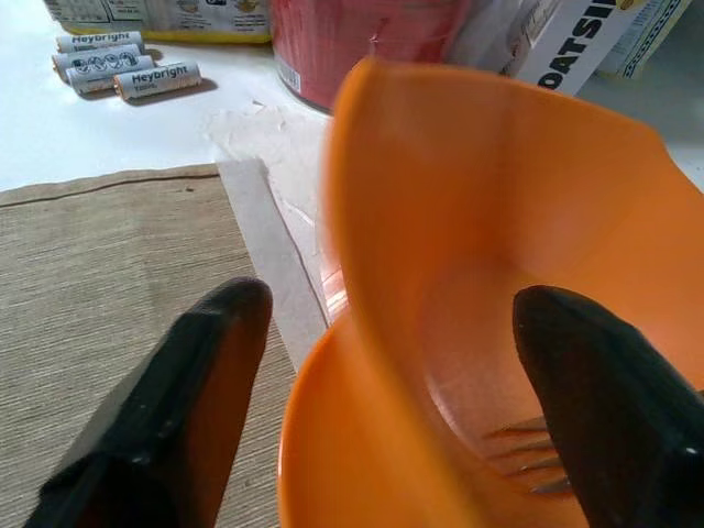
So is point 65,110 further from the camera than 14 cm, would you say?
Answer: yes
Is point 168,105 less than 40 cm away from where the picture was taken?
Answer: yes
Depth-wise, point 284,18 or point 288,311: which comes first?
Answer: point 288,311
